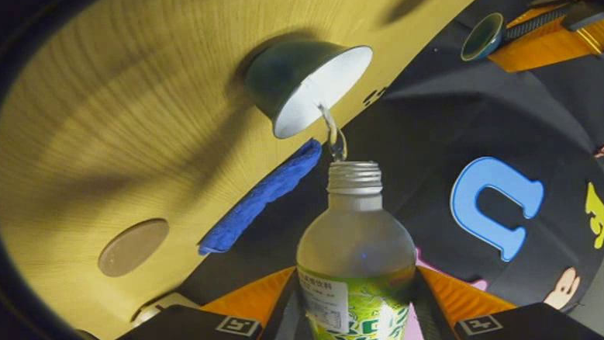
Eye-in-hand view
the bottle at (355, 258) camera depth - 0.098 metres.
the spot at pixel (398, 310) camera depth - 0.099 metres.
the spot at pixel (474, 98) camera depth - 0.445 metres.
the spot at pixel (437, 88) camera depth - 0.494 metres.
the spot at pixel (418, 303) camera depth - 0.101 metres.
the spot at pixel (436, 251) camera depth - 0.507 metres.
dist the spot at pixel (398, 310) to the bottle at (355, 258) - 0.045 metres.
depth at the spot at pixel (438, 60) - 0.479 metres.
